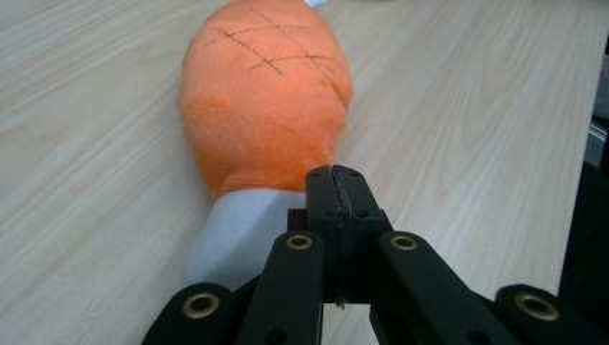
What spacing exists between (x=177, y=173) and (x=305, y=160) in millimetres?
70

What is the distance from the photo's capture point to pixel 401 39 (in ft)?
0.73

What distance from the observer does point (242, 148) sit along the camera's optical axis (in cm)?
11.2

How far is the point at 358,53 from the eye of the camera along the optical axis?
8.18 inches

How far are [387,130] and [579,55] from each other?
0.20 m

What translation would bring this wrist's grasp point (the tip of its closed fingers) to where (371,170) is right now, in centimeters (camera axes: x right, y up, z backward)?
(2.6, 0.9, -5.4)

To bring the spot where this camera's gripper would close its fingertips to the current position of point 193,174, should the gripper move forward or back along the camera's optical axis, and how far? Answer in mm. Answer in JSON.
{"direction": "forward", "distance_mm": 38}

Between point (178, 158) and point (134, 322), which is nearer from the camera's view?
point (134, 322)

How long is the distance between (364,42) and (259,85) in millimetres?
125

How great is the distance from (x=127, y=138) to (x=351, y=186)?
4.76 inches

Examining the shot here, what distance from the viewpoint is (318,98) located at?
12.4cm

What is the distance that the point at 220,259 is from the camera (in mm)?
102

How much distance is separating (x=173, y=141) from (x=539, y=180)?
20.8cm

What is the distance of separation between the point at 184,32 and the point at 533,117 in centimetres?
23.4

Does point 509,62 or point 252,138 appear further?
point 509,62

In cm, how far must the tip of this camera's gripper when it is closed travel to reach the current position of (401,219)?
6.1

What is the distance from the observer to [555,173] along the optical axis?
188mm

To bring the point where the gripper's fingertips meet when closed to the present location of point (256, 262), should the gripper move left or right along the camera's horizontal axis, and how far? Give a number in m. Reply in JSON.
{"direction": "left", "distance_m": 0.026}

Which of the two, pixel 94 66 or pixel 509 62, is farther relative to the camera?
pixel 509 62

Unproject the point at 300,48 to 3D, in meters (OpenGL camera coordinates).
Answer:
(-0.002, 0.054, -0.134)

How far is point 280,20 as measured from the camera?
0.14 metres

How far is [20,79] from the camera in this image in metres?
0.16

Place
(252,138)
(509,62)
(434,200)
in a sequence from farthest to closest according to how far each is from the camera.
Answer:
1. (509,62)
2. (434,200)
3. (252,138)

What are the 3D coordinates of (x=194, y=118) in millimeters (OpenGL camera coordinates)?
(-42, 21, -119)

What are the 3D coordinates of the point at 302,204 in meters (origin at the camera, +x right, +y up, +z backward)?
(-0.001, -0.011, -0.107)

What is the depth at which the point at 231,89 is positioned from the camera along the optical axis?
0.388 ft

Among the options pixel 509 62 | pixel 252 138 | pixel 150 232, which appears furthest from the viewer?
pixel 509 62
